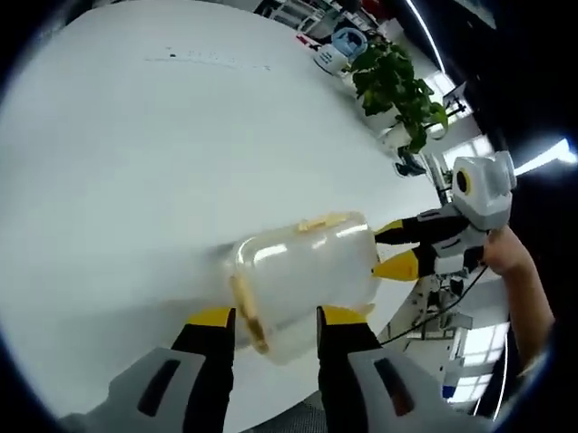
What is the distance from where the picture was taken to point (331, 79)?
0.53 metres

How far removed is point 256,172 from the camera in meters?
0.24

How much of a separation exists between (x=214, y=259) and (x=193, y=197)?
6.8cm

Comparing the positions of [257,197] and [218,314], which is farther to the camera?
[257,197]

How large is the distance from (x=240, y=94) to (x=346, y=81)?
577mm

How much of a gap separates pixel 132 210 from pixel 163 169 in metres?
0.06

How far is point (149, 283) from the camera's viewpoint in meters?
0.13

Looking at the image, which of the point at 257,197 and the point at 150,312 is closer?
the point at 150,312

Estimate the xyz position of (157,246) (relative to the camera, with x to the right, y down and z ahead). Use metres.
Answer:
(-0.124, 0.028, 0.149)

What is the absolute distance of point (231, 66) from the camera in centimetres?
27.3

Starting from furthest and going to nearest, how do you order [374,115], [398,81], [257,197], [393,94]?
[374,115], [393,94], [398,81], [257,197]

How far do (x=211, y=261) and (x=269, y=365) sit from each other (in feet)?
0.46

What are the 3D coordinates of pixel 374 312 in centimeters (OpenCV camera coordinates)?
(16.4, 18.4, 30.8)

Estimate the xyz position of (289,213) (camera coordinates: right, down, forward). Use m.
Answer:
(0.001, -0.004, 0.254)

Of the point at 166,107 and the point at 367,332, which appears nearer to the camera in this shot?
the point at 367,332

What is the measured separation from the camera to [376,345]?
0.205ft

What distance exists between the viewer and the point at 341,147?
388 mm

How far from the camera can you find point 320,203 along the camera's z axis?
295mm

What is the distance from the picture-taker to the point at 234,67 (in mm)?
277

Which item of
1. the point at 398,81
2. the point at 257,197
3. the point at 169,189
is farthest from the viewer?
the point at 398,81

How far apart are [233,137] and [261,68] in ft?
0.77

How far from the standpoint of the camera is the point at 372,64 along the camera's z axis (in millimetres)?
388

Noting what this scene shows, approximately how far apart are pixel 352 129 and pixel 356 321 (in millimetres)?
494
